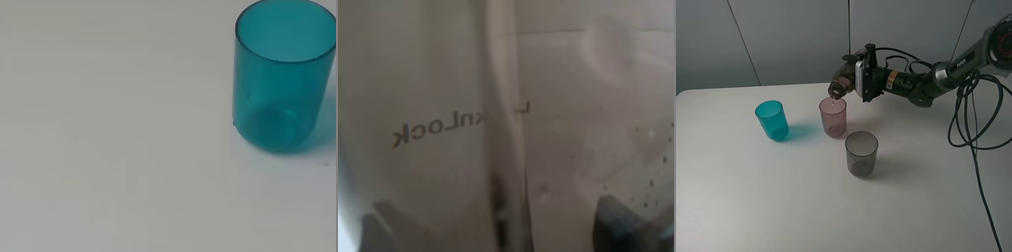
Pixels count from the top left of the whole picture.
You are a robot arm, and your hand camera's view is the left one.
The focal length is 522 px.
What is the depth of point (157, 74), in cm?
53.2
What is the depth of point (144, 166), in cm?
45.9
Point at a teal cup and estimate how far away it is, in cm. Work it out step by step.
Position in the image: (285, 70)
Opposite edges: (234, 60), (326, 86)
Apparent span = √((326 − 234)² + (86 − 60)²) = 96 px
Physical span ≈ 7.5 cm
Distance = focal length × physical span / apparent span = 522 × 7.5 / 96 = 40.8 cm
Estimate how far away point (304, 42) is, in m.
0.446
